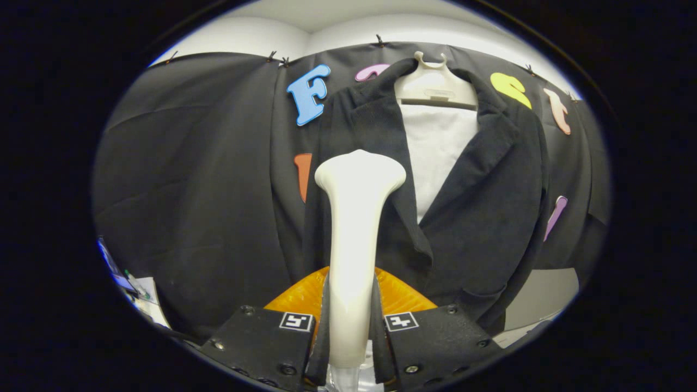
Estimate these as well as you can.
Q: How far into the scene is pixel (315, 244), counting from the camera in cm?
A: 32.8
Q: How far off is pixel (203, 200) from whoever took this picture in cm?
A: 53.8
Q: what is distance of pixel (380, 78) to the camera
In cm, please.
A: 21.0
